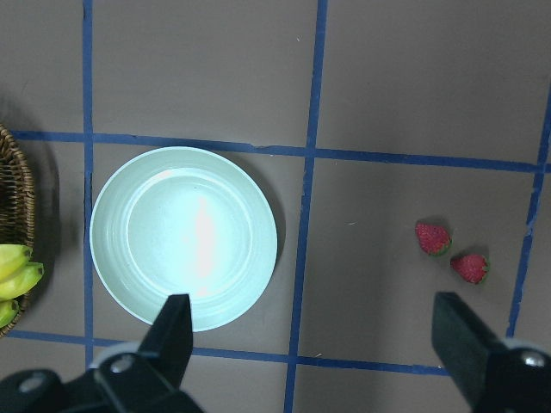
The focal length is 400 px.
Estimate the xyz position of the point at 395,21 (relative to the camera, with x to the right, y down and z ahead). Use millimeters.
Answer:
(112, -182, 397)

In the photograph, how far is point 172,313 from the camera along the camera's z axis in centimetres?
12.8

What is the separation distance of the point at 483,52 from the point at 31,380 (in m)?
0.44

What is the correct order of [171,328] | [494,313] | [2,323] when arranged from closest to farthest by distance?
[171,328]
[2,323]
[494,313]

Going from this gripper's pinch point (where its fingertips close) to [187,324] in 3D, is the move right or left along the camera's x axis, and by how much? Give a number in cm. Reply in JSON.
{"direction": "left", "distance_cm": 4.4}

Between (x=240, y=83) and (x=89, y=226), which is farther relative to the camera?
(x=89, y=226)

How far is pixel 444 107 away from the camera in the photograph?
408 mm

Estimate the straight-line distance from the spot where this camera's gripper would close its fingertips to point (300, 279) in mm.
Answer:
290

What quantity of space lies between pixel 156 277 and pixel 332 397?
0.24m

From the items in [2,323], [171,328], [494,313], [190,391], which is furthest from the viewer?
[190,391]

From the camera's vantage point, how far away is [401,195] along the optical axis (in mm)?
425

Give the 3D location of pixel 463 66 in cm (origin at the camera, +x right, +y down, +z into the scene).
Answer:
(18.1, -13.8, 40.1)

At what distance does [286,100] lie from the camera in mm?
414

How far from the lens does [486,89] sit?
0.40 metres

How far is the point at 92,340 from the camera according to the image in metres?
0.47

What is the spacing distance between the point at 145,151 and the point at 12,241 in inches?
6.87

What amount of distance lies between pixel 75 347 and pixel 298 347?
0.859 ft

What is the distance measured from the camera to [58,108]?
16.76 inches

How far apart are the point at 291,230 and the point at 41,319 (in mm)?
311

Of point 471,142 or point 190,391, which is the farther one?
point 190,391

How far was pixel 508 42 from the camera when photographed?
0.40 m

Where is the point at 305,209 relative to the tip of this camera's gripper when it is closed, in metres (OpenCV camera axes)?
(0.013, -0.034, 0.273)

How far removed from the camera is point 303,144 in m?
0.42

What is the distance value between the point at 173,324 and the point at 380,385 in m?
0.41

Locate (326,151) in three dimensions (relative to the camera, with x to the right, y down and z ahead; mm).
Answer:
(46, -56, 421)

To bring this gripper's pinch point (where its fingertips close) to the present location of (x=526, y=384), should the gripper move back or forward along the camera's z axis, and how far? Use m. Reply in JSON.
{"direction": "back", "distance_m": 0.069}

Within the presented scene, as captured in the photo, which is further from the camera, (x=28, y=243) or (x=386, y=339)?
(x=386, y=339)
